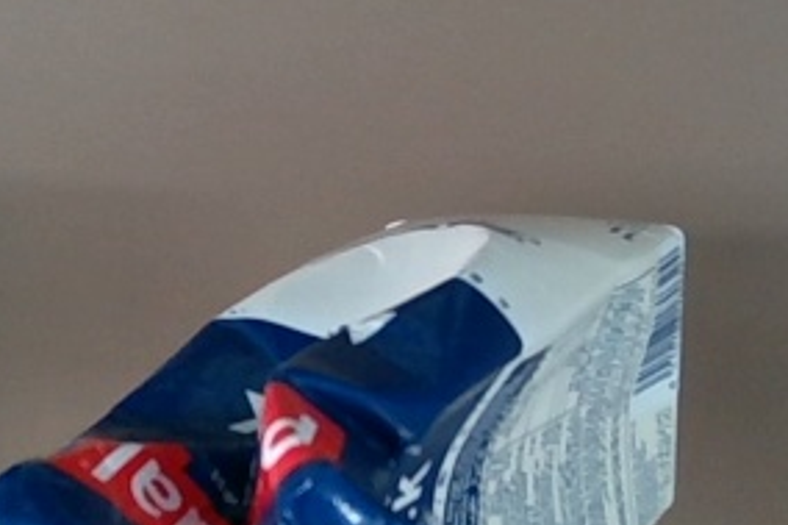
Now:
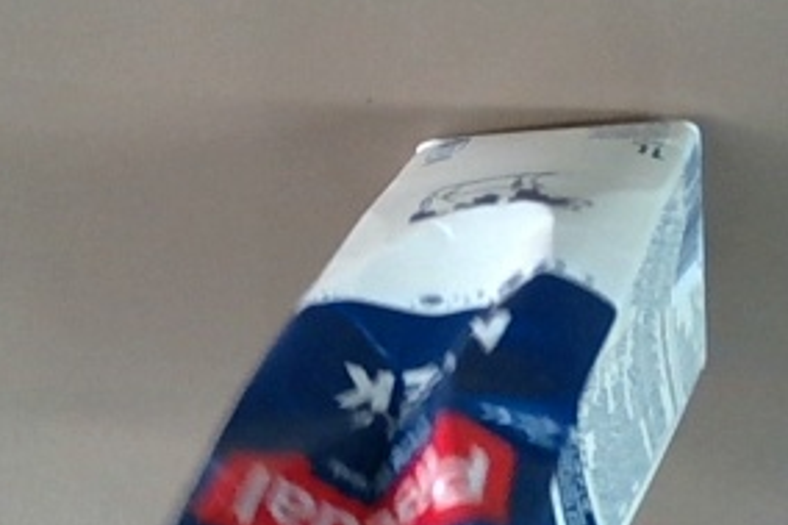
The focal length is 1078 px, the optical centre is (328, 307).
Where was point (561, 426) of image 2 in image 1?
moved
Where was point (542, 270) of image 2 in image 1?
moved
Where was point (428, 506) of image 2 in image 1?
moved
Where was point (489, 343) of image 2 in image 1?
moved
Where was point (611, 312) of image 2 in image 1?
moved
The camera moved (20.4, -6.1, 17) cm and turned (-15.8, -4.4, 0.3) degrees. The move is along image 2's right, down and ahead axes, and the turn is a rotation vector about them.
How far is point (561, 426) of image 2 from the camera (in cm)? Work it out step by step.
Match in image 1: it moved, so can't triangulate
Estimated depth ≈ 16.3 cm
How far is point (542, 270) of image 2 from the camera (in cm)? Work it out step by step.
Match in image 1: it moved, so can't triangulate
Estimated depth ≈ 20.0 cm
